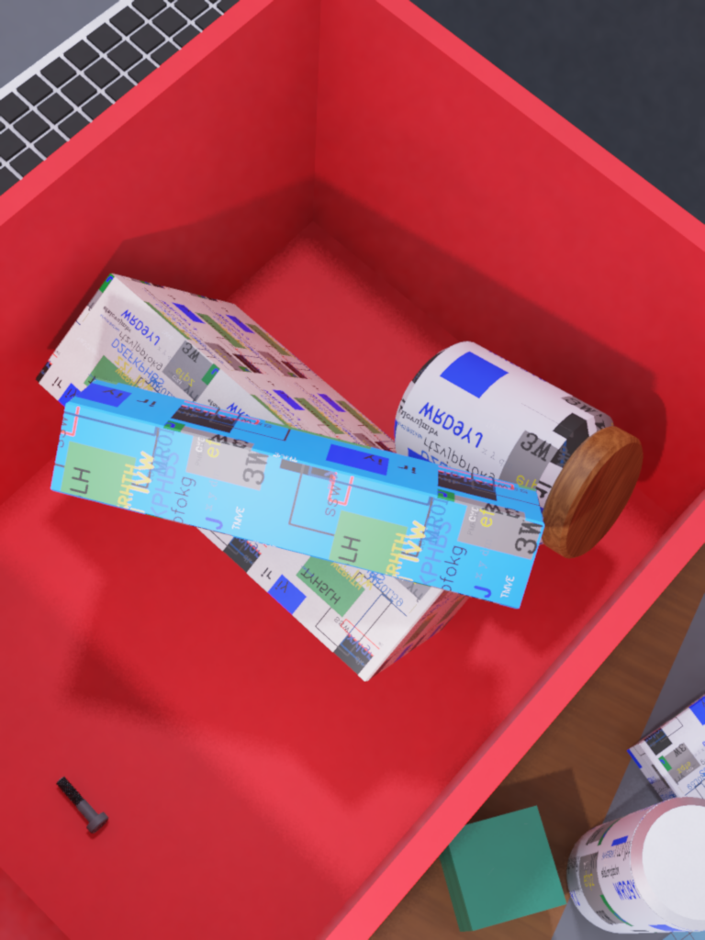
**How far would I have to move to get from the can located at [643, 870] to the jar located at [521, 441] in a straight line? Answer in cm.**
Roughly 19.5cm.

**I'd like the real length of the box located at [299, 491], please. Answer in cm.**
Roughly 19.4cm.

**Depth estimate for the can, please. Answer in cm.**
Roughly 51.3cm.

